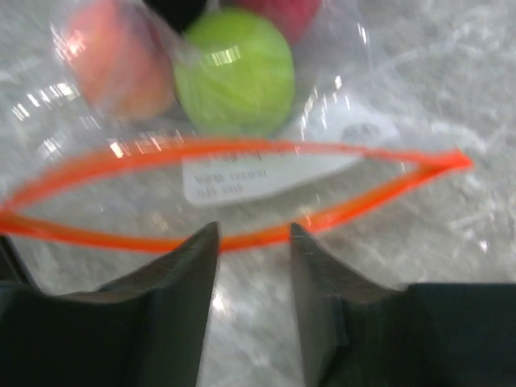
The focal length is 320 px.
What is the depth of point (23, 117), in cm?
27.6
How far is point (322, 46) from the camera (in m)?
0.26
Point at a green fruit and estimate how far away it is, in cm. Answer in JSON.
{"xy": [235, 89], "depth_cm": 19.2}
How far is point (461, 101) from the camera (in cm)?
23.2
